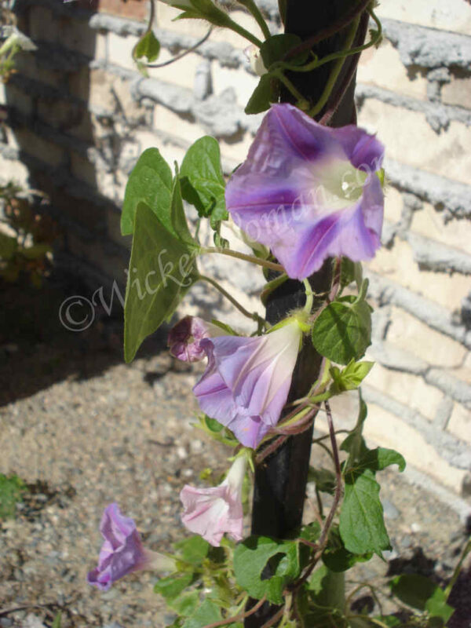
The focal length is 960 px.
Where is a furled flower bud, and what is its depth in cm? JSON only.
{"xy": [250, 379], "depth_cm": 38.9}
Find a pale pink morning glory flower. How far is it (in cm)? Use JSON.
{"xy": [308, 191], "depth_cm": 36.1}
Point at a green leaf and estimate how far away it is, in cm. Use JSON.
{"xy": [154, 278], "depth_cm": 37.1}
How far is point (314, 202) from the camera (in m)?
0.36
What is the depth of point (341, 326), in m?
0.39
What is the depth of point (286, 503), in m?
0.48
